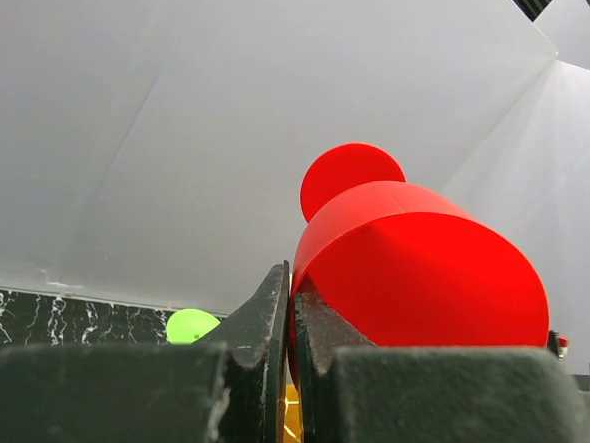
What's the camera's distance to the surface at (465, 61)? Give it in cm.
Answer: 85
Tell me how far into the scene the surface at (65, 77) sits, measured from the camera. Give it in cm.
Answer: 61
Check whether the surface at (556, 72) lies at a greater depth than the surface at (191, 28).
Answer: Yes.
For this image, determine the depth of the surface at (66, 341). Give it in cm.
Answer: 72
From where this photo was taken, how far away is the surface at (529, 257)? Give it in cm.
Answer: 82
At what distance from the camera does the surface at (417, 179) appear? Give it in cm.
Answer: 102
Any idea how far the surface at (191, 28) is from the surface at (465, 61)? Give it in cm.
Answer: 58
